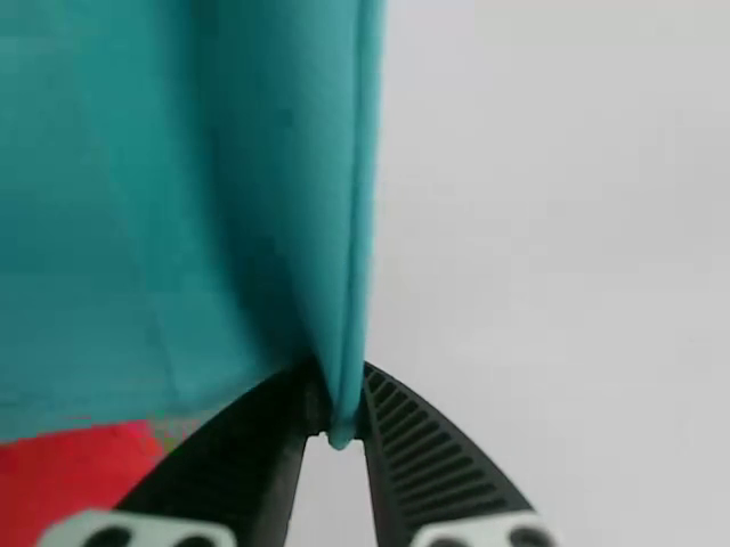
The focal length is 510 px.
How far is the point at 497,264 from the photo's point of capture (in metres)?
0.501

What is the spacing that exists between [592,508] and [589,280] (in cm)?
24.4

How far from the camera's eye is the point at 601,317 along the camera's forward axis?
514 mm

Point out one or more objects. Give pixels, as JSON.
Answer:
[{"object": "red cloth", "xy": [69, 473]}]

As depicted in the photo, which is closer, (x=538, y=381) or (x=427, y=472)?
(x=427, y=472)

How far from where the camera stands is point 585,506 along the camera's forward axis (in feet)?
1.783

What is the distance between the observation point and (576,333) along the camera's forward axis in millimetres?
515

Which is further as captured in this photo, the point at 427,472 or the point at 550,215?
the point at 550,215

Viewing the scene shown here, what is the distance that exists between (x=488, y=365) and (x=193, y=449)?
1.483ft

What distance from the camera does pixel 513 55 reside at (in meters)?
0.470

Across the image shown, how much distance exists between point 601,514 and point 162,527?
587mm

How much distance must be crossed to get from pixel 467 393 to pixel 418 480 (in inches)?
17.65

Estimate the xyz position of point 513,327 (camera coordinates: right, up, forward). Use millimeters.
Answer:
(137, -53, 511)

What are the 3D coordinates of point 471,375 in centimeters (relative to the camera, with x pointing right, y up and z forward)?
(9.6, -10.2, 51.7)

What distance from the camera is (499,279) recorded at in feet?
1.652

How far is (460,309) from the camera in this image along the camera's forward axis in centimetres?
50.6

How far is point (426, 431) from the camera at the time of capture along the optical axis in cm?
10.1
